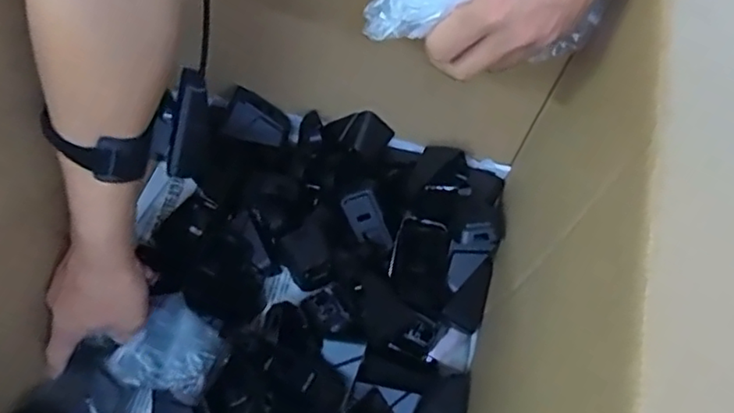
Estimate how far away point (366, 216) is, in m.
0.56
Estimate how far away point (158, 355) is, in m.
0.48
